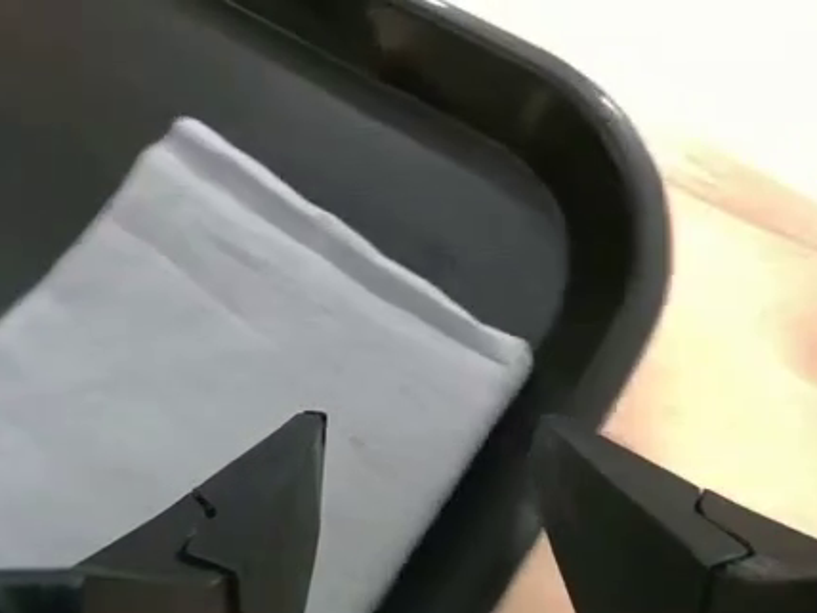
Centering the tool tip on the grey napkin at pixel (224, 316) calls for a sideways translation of 5.7 cm left.
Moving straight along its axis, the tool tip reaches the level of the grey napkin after 7.8 cm.
